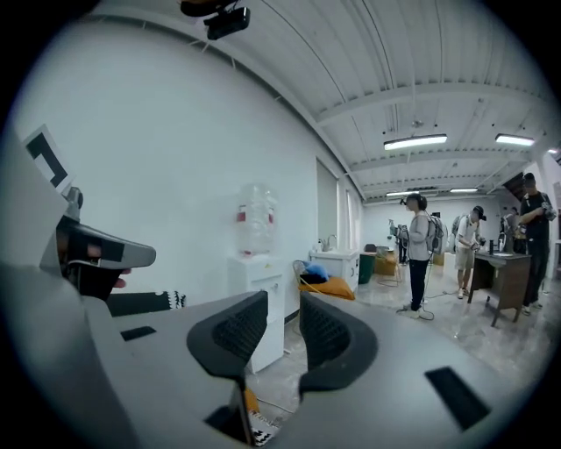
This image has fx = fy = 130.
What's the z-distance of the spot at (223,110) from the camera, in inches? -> Depth: 34.0 in.
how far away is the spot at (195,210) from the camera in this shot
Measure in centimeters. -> The camera is 75.7 cm from the spot at (195,210).
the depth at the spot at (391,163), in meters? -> Roughly 2.787 m from the viewpoint.
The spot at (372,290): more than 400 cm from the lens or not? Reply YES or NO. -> NO
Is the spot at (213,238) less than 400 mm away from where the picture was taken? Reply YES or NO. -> NO
